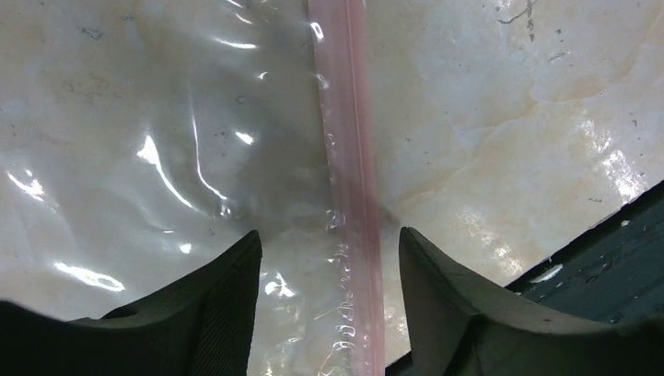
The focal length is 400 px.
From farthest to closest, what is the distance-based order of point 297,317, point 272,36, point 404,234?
point 297,317, point 404,234, point 272,36

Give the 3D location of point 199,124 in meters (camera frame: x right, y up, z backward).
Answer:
(-0.044, 0.021, -0.131)

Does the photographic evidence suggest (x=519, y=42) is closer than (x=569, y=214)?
Yes

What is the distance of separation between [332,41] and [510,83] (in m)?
0.06

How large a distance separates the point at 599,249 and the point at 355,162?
112 mm

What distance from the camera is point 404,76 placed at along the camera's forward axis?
0.421 feet

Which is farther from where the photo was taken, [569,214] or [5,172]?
[569,214]

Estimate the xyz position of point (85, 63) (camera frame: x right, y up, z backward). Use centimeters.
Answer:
(-7.5, 3.8, -12.0)

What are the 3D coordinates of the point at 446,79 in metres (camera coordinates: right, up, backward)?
(0.037, 0.035, -0.130)

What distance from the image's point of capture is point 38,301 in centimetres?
16.0

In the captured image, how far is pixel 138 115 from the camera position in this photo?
0.13 metres

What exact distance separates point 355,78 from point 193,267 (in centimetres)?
9.6

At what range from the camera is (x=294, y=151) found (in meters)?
0.14

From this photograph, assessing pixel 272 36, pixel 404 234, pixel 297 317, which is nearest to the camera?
pixel 272 36

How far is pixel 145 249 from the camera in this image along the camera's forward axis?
15.2cm

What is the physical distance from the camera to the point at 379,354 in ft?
0.61

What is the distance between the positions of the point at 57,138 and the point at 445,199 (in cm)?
13.7

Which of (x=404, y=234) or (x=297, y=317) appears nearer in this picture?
(x=404, y=234)

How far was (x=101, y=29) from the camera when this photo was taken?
0.12 meters

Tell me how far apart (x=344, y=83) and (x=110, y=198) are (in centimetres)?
9.2

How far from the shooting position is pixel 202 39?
0.12 metres

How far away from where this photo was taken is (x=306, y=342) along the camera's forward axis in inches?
7.10

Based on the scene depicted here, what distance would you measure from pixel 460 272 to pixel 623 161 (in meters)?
0.09
